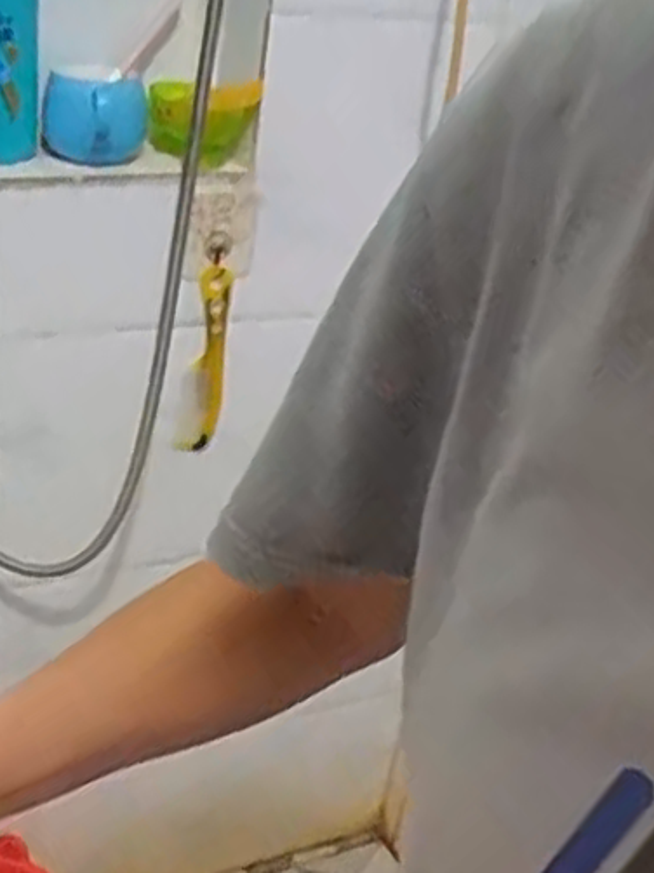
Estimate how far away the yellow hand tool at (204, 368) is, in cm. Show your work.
Opposite edges: (221, 262), (192, 452)
Actual size parallel to the image plane ~ 19.5 cm
Apparent size = sqrt((221 - 192)**2 + (452 - 262)**2) = 192 px
Focal length ~ 1030 px
Distance from the camera = focal length * actual size / apparent size = 1030 * 19.5 / 192 = 104.6 cm
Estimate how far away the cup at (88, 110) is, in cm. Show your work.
Opposite edges: (41, 116), (147, 116)
Actual size parallel to the image plane ~ 9.4 cm
Apparent size = 147 - 41 = 106 px
Distance from the camera = focal length * actual size / apparent size = 1030 * 9.4 / 106 = 91.3 cm
